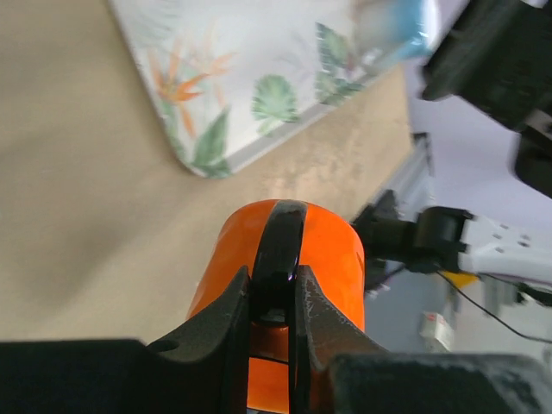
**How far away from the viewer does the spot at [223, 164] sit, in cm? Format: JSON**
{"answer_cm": 34.0}

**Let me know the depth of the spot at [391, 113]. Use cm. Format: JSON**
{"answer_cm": 62.3}

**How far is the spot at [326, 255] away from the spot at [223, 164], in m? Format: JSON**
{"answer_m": 0.198}

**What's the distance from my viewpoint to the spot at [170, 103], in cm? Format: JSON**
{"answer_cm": 29.7}

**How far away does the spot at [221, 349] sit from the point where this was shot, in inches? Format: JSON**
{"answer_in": 2.8}

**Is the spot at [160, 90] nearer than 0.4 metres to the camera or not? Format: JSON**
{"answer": true}

